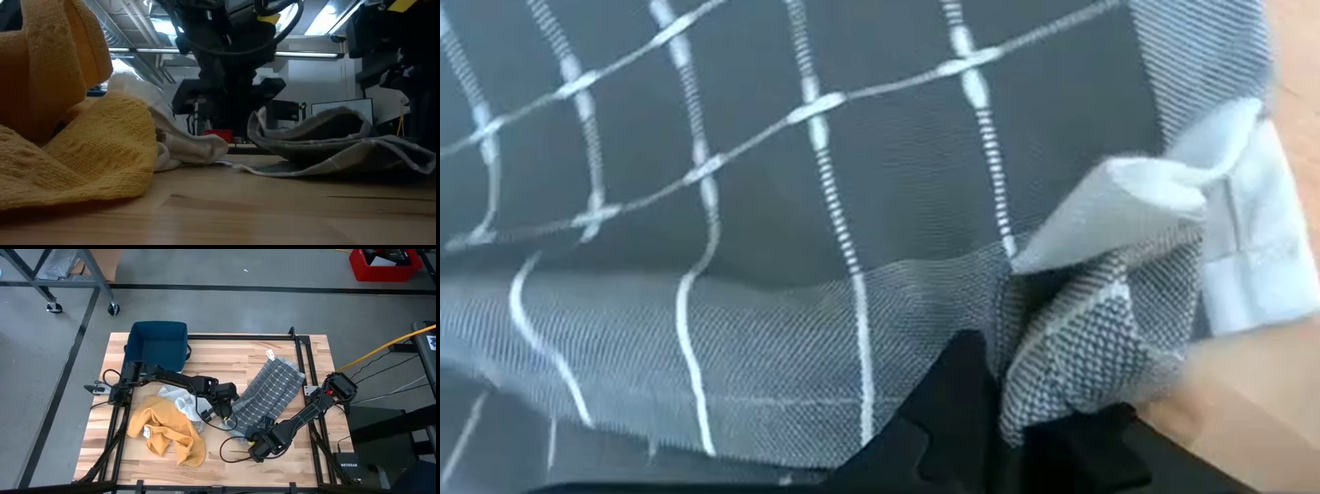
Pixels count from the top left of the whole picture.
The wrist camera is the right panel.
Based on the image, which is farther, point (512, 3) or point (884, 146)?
point (512, 3)

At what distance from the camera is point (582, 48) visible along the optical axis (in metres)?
0.186

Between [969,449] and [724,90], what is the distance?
0.129m

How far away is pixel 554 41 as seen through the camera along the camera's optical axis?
7.45 inches

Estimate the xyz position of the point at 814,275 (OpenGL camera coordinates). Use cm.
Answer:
(-1.5, -0.7, -14.9)

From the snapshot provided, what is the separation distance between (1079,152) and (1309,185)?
0.046 meters

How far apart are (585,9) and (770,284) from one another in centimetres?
10.0

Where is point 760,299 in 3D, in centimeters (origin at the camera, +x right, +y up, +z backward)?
(-2.7, -1.2, -14.7)

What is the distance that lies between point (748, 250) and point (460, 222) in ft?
0.317

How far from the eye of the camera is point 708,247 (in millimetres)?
161

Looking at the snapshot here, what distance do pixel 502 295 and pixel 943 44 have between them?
0.121 meters

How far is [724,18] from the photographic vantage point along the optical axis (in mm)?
169

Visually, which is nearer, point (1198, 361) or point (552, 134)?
point (1198, 361)

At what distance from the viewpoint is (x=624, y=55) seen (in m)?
0.181

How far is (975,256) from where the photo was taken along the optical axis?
13.6 centimetres

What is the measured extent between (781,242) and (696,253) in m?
0.023

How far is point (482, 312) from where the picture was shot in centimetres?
16.2

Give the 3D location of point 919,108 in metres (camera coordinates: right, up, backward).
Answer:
(0.009, 0.031, -0.146)

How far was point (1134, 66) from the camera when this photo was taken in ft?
0.428

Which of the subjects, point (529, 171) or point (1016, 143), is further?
point (529, 171)

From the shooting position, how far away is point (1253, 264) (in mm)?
122
